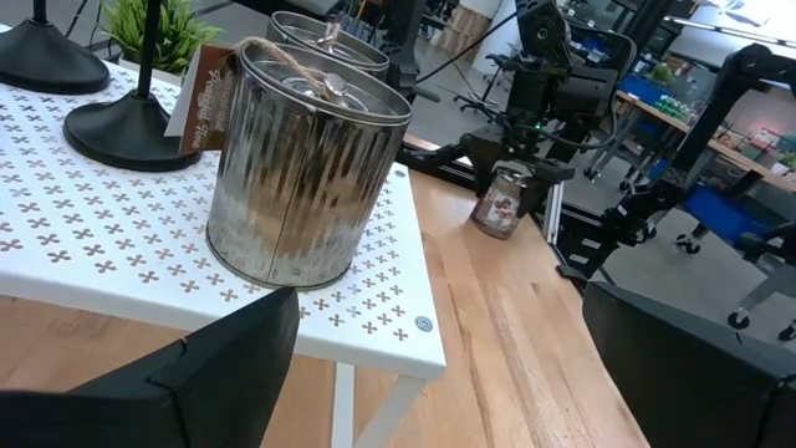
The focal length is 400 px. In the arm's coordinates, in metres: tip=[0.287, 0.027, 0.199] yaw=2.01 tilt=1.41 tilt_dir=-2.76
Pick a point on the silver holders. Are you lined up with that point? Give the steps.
Silver holders: pixel (299, 174)
Where the gripper would land, going straight down: (358, 443)
Offset right in the image ~ -0.050 m
Offset up in the image ~ 0.060 m
Image right, in the arm's axes = (cos(yaw), sin(yaw)) = (cos(2.01), sin(2.01)) = (-0.425, 0.905)
Image up, in the arm's axes = (-sin(yaw), cos(yaw)) = (-0.905, -0.425)
Move = offset right * image right + offset up * image up = -0.050 * (-0.425, 0.905) + 0.060 * (-0.905, -0.425) = (-0.033, -0.071) m
New position = tip + move = (0.287, 0.027) + (-0.033, -0.071) = (0.254, -0.044) m
Distance to move = sqrt((-0.033)**2 + (-0.071)**2) = 0.078 m
Lined up (within 0.02 m)? 0.078 >= 0.02, so no
